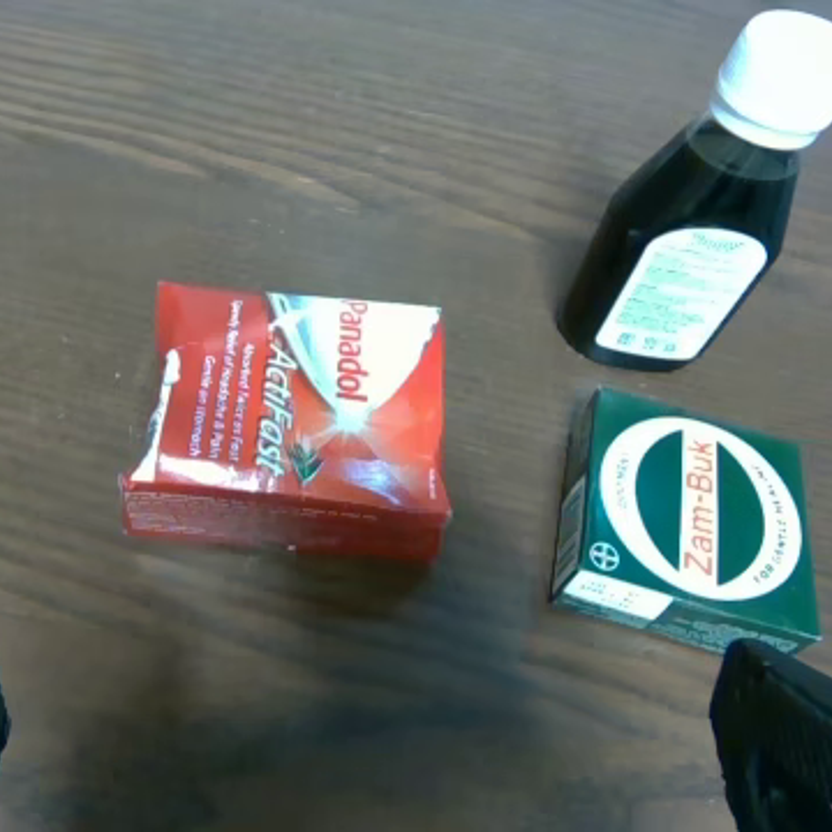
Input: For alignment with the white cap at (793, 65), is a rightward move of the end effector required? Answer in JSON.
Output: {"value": true}
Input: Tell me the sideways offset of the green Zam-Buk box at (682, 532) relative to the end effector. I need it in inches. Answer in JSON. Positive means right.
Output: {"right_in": 3.6}
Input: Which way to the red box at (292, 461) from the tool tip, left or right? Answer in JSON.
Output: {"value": "left"}
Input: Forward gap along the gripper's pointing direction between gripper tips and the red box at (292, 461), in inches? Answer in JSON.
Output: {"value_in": 3.8}
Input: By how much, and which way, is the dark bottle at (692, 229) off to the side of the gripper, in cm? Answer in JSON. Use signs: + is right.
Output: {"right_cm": 9.9}
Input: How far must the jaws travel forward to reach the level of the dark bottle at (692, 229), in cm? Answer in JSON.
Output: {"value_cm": 14.1}
